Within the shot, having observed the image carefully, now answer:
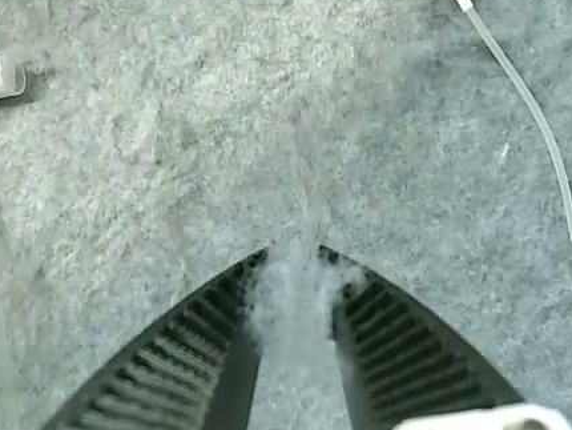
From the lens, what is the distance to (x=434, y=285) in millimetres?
223

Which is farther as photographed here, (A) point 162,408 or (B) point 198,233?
(B) point 198,233

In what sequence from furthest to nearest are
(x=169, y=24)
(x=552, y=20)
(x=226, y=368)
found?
(x=169, y=24), (x=552, y=20), (x=226, y=368)

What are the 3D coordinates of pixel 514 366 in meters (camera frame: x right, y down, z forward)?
(0.083, 0.055, 0.219)

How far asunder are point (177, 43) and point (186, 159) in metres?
0.047

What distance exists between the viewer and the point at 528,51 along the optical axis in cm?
21.6

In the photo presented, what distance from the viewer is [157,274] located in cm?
24.1

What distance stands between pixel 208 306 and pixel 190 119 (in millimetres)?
134

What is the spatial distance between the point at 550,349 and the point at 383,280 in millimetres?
123

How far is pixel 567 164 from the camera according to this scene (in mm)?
215

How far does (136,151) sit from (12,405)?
0.113 meters

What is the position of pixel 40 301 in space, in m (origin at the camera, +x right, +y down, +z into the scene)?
(-0.098, 0.034, 0.249)

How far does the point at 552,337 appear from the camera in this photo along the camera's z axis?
21.7 centimetres

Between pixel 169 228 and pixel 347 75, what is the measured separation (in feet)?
0.302

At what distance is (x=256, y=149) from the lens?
0.234 metres

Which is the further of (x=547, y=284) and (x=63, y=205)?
(x=63, y=205)

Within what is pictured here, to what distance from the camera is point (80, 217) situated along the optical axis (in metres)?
0.246

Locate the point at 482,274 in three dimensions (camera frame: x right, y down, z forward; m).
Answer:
(0.072, 0.022, 0.220)

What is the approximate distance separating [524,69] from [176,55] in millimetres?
135

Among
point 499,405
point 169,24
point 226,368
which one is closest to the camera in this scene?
point 499,405

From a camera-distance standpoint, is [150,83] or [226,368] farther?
[150,83]

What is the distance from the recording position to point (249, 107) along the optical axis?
23.4 centimetres

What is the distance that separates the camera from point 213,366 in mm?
103
